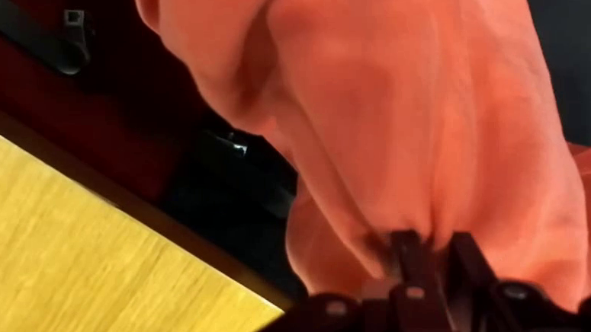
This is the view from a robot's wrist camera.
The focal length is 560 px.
**what's the real distance the spot at pixel (x=62, y=300) to the spot at pixel (x=16, y=161)
Options: 91 mm | 56 mm | 146 mm**
91 mm

**For this photo, is the spot at pixel (x=16, y=161) or the spot at pixel (x=326, y=68) closer to the camera?
Options: the spot at pixel (x=326, y=68) | the spot at pixel (x=16, y=161)**
the spot at pixel (x=326, y=68)

**quick q: the spot at pixel (x=90, y=55) farther from cam than the spot at pixel (x=499, y=239)?
Options: No | Yes**
Yes

